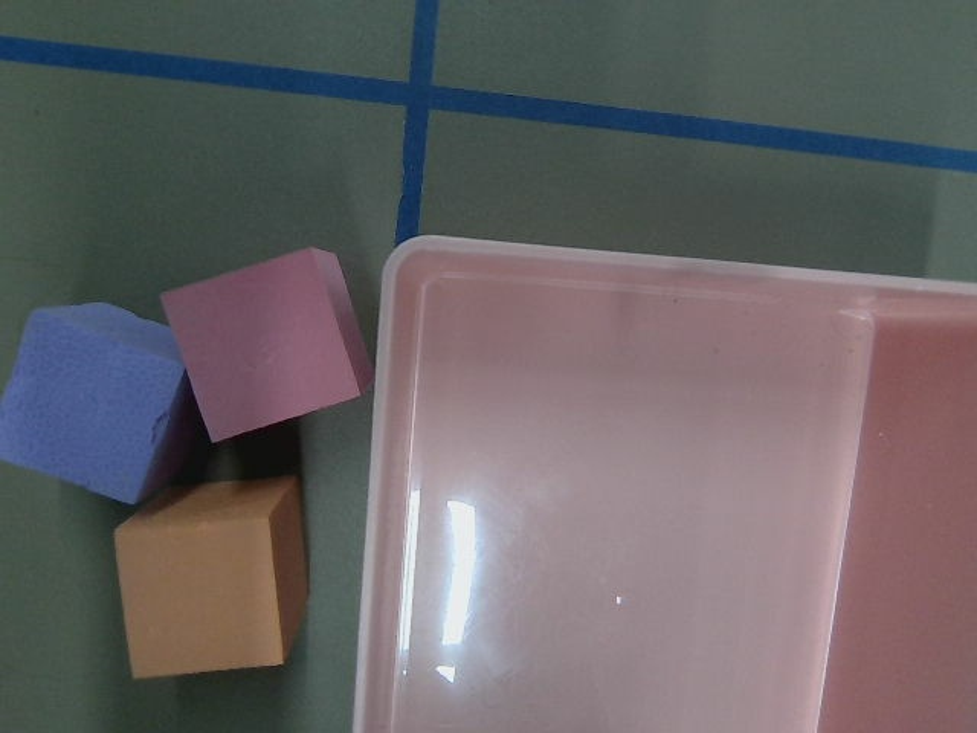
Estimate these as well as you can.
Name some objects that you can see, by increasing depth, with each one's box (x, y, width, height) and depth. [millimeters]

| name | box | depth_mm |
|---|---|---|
| pink cube | [162, 247, 210, 194] | 264 |
| blue cube | [0, 302, 198, 202] | 265 |
| orange cube | [114, 476, 194, 202] | 277 |
| pink plastic bin | [354, 238, 623, 495] | 341 |

